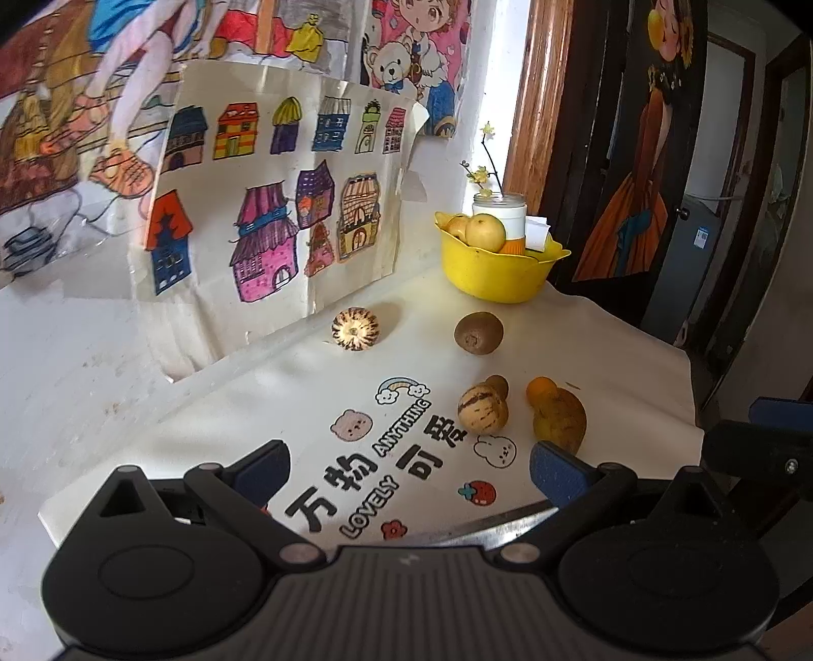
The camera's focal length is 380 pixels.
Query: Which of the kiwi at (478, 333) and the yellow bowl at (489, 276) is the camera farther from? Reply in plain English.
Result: Between the kiwi at (478, 333) and the yellow bowl at (489, 276), the more distant from the lens is the yellow bowl.
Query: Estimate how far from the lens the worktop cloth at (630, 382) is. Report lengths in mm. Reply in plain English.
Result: Looking through the camera, the worktop cloth at (630, 382) is about 450 millimetres away.
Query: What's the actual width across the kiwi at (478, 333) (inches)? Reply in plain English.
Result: From the image, the width of the kiwi at (478, 333) is estimated at 2.2 inches.
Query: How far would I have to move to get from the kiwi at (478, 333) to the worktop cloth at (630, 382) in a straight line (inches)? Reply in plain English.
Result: In the real scene, the kiwi at (478, 333) and the worktop cloth at (630, 382) are separated by 9.1 inches, point to point.
